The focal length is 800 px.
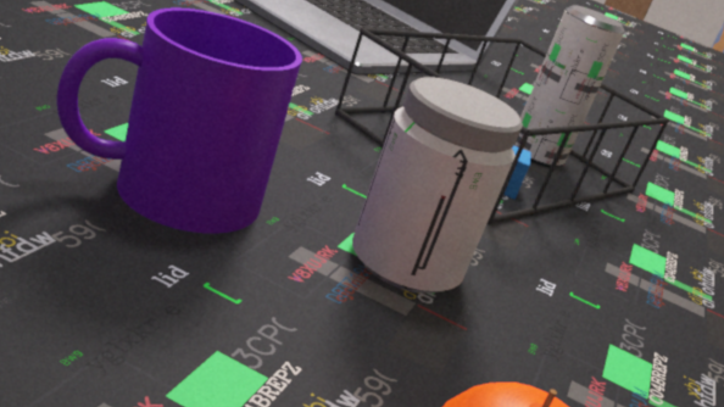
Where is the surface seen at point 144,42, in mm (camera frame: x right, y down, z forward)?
(-110, -82, 417)

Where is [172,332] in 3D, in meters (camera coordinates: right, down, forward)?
(-0.084, 0.057, 0.361)

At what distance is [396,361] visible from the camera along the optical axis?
15.31 inches

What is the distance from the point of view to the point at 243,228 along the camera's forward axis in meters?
0.46

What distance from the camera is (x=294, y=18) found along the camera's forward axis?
826mm

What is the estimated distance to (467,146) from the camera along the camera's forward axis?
0.41 metres

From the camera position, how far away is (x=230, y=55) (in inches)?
18.62

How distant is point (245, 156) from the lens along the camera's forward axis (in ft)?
1.40

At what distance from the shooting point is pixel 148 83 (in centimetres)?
41.4

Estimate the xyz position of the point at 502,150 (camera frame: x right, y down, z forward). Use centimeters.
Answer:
(7.4, -2.8, 41.6)

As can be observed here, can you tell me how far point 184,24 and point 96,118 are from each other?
10.8 cm

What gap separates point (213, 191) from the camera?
42.9 cm

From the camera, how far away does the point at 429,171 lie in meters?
0.41
